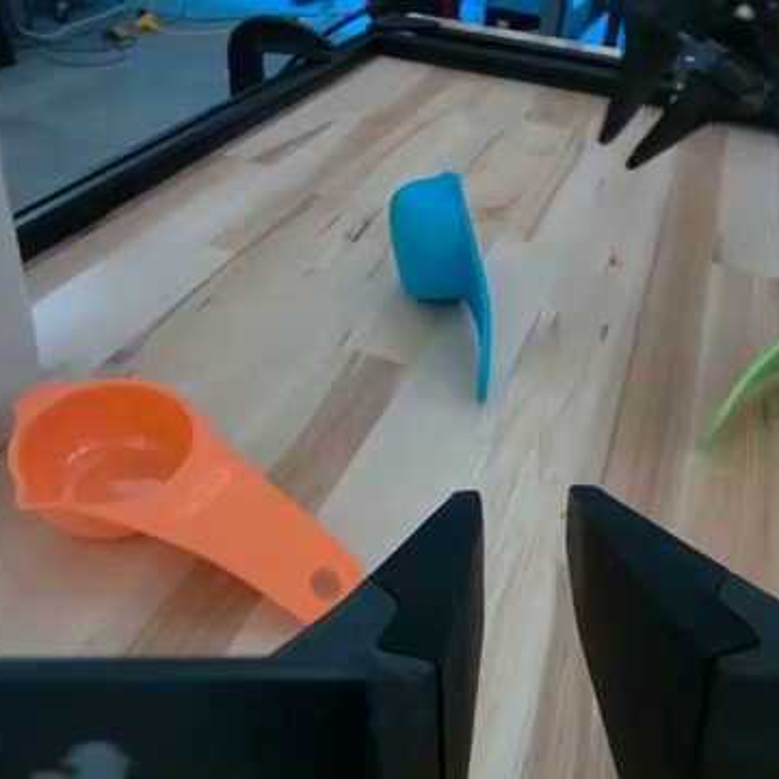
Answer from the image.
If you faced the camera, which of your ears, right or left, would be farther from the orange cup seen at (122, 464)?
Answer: Left.
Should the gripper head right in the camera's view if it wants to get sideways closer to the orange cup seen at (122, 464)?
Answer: No.
